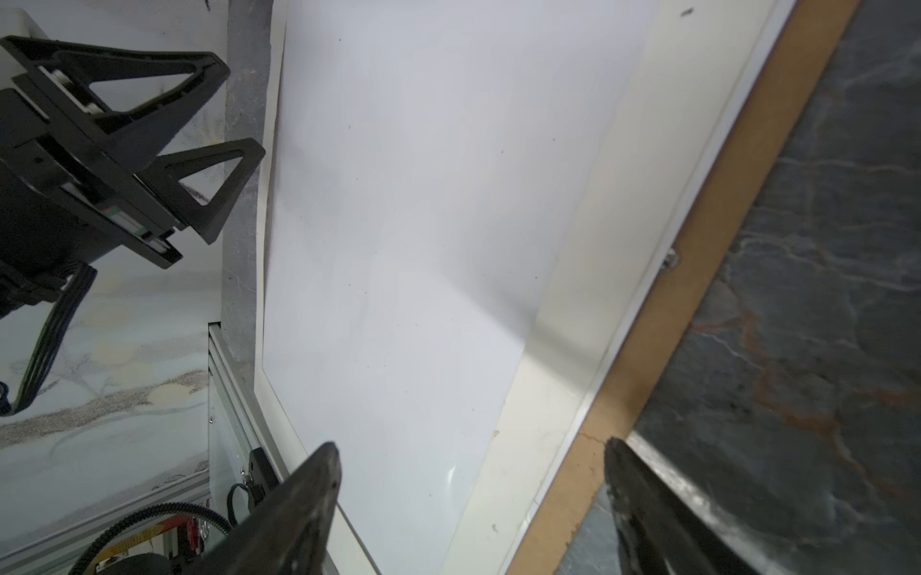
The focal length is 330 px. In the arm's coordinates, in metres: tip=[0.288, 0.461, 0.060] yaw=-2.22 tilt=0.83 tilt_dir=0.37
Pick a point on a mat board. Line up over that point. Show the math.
Mat board: at (573, 349)
Spot straight below the gripper: (541, 410)
Gap right in the picture ≈ 0.012 m
Gap up in the picture ≈ 0.025 m
Picture right, in the arm's axes = (cos(yaw), sin(yaw)) = (cos(-2.22), sin(-2.22)) = (-0.605, -0.797)
Picture up, in the arm's axes = (-sin(yaw), cos(yaw)) = (0.797, -0.605)
Move = gap right * picture right + gap up * picture up = 0.012 * (-0.605, -0.797) + 0.025 * (0.797, -0.605) = (0.013, -0.025) m
Target = tip + move = (0.288, 0.461) + (0.013, -0.025) = (0.301, 0.436) m
Length of the move = sqrt(0.013^2 + (-0.025)^2) = 0.028 m
Lined up to begin with (within 0.02 m)? 0.028 >= 0.02, so no
